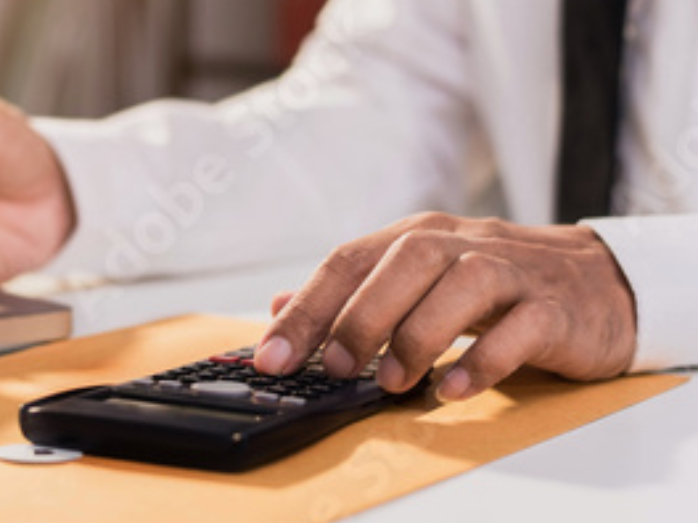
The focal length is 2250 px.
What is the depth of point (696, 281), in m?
0.906
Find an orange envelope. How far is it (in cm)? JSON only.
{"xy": [107, 492], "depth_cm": 70.9}
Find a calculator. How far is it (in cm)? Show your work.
Pixel: (204, 416)
Edges: (25, 426), (421, 384)
Size in pixels = √((421 - 25)² + (426 - 384)²) = 398 px
True size ≈ 13.3 cm
Depth = focal length × true size / size in pixels = 2250 × 13.3 / 398 = 75.2 cm
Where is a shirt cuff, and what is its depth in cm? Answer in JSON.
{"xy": [694, 289], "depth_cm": 89.9}
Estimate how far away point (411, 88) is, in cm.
132.1
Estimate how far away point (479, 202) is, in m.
1.417
